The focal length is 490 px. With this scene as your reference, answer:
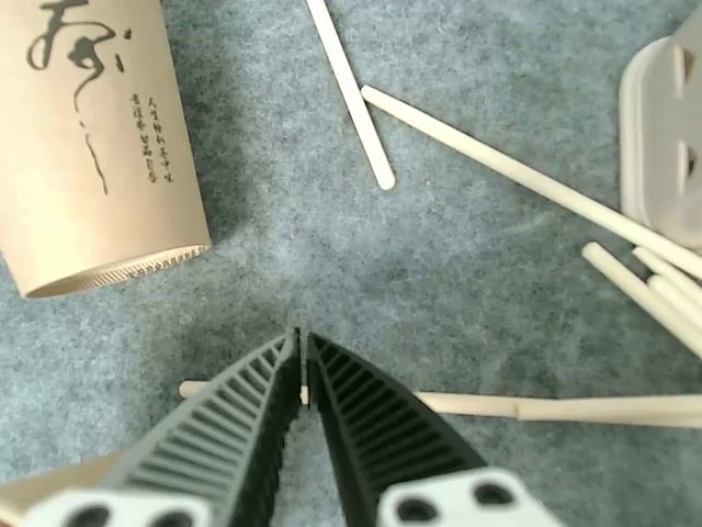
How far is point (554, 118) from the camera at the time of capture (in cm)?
14.6

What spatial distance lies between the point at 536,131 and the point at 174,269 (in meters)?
0.119

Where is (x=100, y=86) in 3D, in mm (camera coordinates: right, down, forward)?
(-58, -41, 116)

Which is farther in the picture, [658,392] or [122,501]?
[658,392]

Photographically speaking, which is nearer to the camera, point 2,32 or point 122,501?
point 122,501

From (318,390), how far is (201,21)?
0.126 meters

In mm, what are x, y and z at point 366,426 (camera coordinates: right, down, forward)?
(3, 30, 93)

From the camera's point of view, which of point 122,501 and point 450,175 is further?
point 450,175

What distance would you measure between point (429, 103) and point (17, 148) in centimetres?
10.9

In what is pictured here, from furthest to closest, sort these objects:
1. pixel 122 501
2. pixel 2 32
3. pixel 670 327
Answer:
pixel 670 327, pixel 2 32, pixel 122 501

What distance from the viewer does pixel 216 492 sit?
0.259 feet

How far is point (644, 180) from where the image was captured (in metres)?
0.141

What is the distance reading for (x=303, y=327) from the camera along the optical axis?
0.499ft

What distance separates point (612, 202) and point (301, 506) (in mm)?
127

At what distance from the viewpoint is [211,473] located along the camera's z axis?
83 mm

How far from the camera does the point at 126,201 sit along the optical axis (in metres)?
0.116

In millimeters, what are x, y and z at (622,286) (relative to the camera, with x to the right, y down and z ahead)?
(76, 6, 139)

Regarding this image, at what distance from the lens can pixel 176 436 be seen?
0.091 metres

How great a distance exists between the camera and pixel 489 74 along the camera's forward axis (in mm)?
150

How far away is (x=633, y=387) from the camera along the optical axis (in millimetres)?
139

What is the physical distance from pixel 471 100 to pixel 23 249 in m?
0.127

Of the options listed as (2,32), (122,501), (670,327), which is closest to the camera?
(122,501)

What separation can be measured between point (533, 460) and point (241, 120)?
0.443ft
